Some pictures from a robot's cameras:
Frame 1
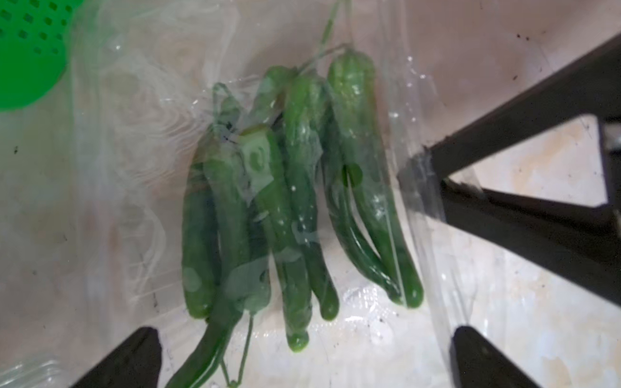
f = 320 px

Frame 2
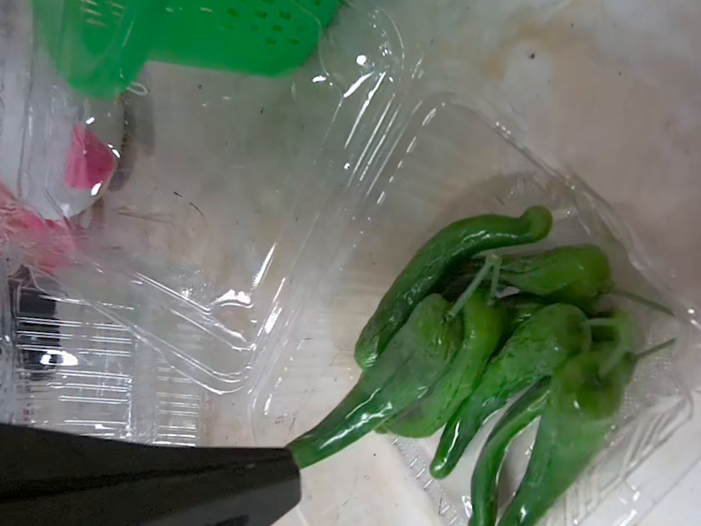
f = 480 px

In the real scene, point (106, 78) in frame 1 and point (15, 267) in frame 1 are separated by four inches, point to point.
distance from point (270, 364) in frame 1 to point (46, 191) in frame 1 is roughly six inches
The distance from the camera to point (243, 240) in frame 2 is fourteen inches.
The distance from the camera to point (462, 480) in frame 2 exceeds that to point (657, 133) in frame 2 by two inches.
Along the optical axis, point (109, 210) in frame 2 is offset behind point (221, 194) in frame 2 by five inches.
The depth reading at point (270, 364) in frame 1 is seven inches.
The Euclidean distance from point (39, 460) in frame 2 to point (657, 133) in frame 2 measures eight inches.
